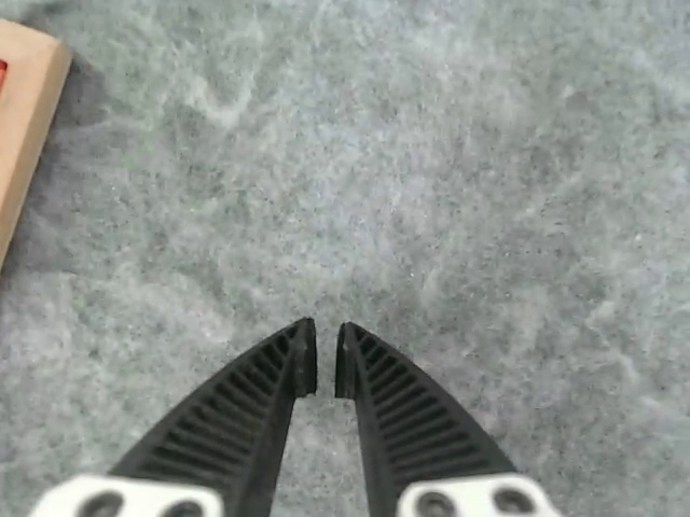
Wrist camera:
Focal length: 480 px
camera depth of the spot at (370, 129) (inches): 5.8
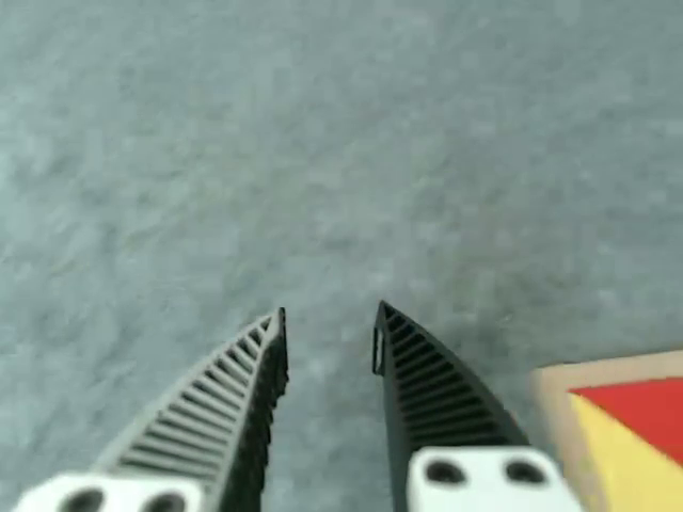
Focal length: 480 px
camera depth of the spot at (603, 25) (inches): 10.6
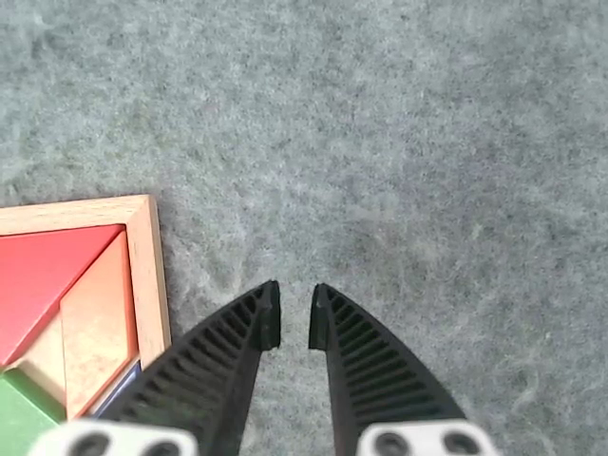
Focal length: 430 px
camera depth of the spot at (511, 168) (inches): 7.1
